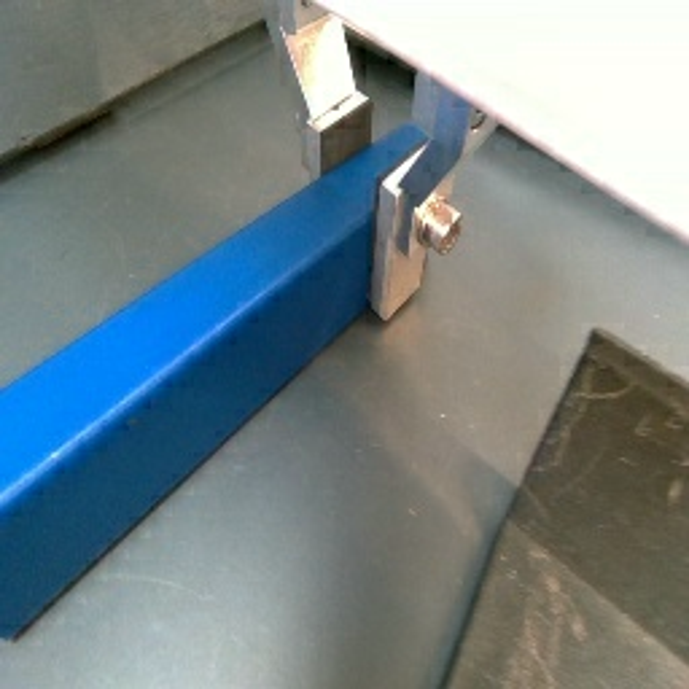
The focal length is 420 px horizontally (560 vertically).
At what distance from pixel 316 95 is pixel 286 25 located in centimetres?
1.7

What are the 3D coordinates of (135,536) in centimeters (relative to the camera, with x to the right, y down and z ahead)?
(-5.0, 3.5, 10.4)

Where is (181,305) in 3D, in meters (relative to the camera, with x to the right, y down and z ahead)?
(-0.040, -0.008, 0.108)

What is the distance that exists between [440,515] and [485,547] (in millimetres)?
13

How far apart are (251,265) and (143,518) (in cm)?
5.7

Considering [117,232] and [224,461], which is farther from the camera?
[117,232]

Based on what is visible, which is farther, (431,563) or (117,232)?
(117,232)

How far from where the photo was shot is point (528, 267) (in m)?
0.163

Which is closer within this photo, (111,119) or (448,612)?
(448,612)

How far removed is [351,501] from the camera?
0.112 m

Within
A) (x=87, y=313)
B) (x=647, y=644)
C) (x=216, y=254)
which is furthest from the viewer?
(x=87, y=313)

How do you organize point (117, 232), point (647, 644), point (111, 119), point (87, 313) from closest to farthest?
point (647, 644) → point (87, 313) → point (117, 232) → point (111, 119)

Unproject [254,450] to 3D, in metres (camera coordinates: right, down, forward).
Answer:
(-0.023, 0.022, 0.117)

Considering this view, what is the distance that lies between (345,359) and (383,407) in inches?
0.69

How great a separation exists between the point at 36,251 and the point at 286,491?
4.60 inches

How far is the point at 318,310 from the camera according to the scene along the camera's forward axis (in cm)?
13.3

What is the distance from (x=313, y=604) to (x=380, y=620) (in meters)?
0.016

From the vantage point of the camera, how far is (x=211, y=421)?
0.383 feet

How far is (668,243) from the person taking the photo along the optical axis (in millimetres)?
176

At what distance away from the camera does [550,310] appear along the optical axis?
152 millimetres

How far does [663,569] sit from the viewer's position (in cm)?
9.1

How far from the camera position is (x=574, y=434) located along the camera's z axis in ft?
0.318

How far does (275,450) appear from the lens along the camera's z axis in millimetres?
118
